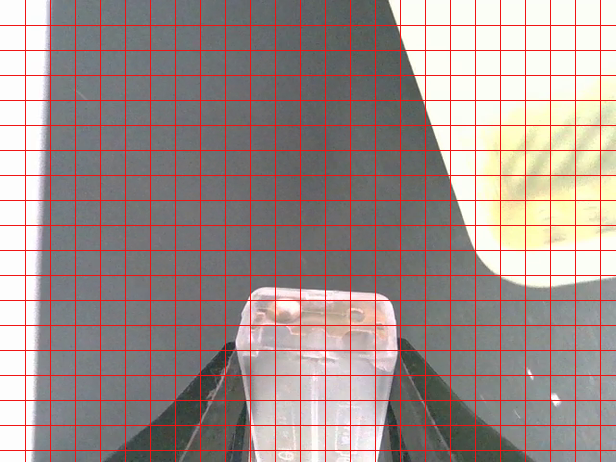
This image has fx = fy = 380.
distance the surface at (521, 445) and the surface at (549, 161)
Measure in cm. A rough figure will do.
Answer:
16cm
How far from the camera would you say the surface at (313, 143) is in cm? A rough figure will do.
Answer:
24cm
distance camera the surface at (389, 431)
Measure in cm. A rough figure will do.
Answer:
8cm
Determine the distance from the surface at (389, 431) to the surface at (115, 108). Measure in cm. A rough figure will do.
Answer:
35cm
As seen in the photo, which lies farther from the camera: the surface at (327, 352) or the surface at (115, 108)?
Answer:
The surface at (115, 108)
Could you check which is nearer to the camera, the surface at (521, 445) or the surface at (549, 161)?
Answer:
The surface at (549, 161)
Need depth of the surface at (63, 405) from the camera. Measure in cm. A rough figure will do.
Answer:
50cm
